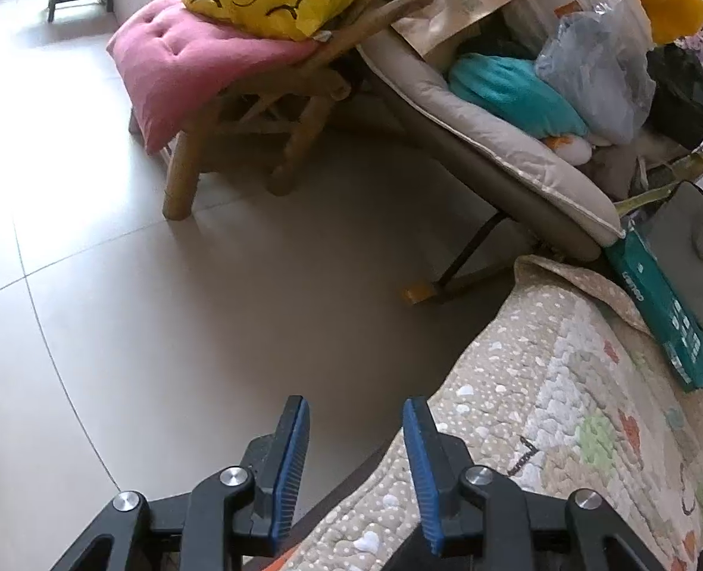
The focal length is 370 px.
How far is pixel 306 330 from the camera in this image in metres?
0.649

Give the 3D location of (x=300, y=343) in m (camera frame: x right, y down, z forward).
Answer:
(-0.088, 0.100, 0.628)

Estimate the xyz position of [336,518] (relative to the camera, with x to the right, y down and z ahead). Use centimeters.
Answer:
(-1.1, 16.8, 22.6)

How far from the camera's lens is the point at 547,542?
0.186ft

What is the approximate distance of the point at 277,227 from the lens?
74.5 centimetres

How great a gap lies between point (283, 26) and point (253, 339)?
505mm

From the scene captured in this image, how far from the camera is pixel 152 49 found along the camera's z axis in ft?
1.339

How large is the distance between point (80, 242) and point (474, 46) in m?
0.777

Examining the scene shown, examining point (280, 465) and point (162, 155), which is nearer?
point (280, 465)

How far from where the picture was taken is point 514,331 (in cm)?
41.0

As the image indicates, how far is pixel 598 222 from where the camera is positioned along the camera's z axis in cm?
45.7

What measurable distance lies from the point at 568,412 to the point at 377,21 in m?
0.609

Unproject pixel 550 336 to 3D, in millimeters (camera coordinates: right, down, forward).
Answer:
(244, 59, 399)

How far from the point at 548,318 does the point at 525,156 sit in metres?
0.231

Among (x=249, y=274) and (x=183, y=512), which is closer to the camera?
(x=183, y=512)

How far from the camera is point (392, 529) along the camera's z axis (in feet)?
0.710

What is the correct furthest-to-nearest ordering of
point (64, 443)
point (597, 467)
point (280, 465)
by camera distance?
point (64, 443)
point (597, 467)
point (280, 465)

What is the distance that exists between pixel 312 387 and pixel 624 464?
495 millimetres

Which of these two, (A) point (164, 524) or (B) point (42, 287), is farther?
(B) point (42, 287)

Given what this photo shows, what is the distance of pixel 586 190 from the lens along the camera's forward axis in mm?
457

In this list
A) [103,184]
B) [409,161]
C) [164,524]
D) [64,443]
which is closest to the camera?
[164,524]

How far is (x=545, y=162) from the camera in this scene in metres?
0.458

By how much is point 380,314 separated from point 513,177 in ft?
1.289
